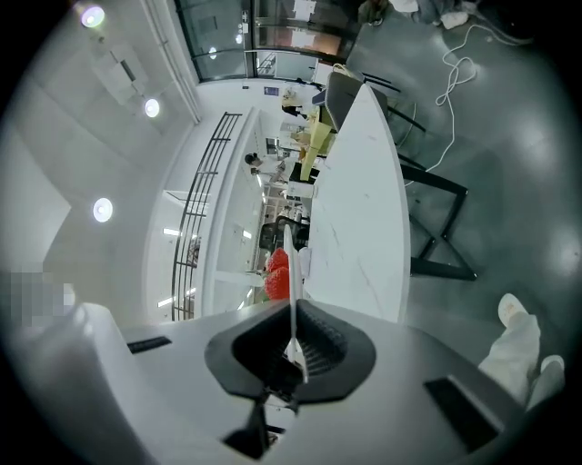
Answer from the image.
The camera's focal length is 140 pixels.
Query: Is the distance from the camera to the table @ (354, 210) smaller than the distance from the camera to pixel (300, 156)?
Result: yes
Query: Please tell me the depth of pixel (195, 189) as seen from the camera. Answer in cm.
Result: about 351.3 centimeters
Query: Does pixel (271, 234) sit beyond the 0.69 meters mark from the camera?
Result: yes
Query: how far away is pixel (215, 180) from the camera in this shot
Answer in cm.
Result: about 331.6 centimeters
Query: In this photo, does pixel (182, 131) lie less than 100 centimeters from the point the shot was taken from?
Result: no
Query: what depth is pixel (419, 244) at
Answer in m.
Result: about 0.744 meters
